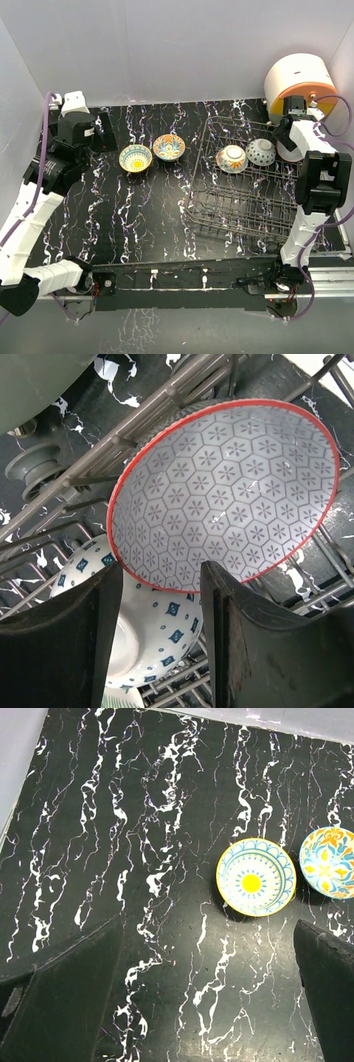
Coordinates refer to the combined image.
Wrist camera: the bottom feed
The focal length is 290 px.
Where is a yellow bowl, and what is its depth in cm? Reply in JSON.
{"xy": [256, 876], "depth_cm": 48.2}
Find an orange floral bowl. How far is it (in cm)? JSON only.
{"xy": [335, 863], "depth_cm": 50.0}
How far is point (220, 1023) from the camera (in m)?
0.43
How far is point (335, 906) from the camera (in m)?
0.49
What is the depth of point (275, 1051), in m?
0.43
